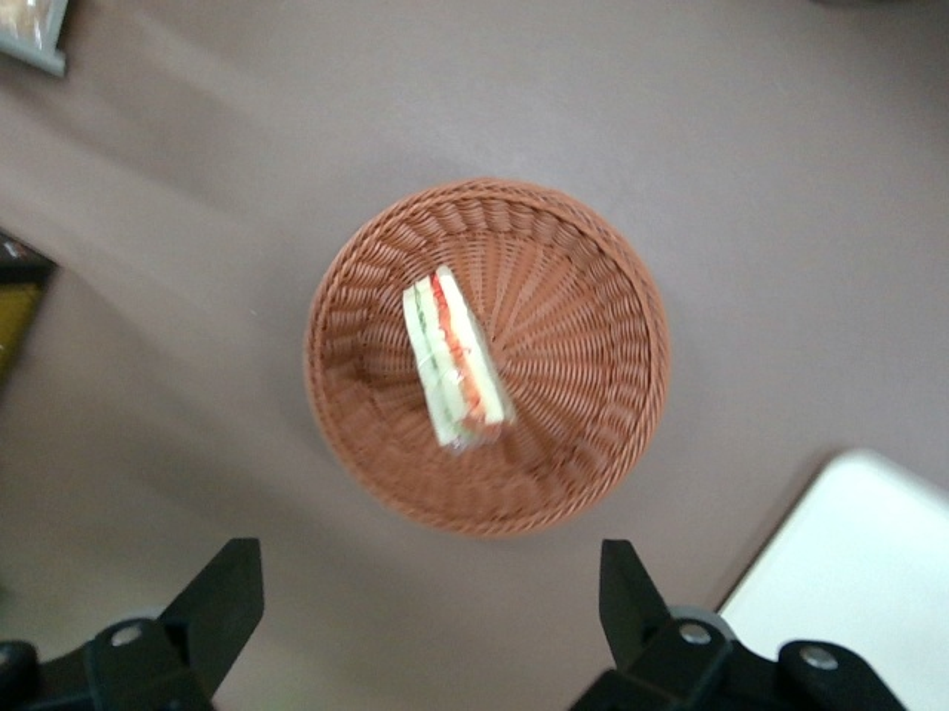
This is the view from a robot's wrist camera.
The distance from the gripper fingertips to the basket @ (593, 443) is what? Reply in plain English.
It's 35.6 centimeters.
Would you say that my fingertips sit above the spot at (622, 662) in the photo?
Yes.
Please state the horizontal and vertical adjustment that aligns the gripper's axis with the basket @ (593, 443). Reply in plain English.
Move 11.4 centimeters right and 7.3 centimeters down.
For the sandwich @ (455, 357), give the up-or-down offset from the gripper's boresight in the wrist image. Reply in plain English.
That's 1.3 centimeters up, gripper frame.
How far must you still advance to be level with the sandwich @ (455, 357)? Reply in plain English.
About 26.2 centimeters.
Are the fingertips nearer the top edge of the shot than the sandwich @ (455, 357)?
No.
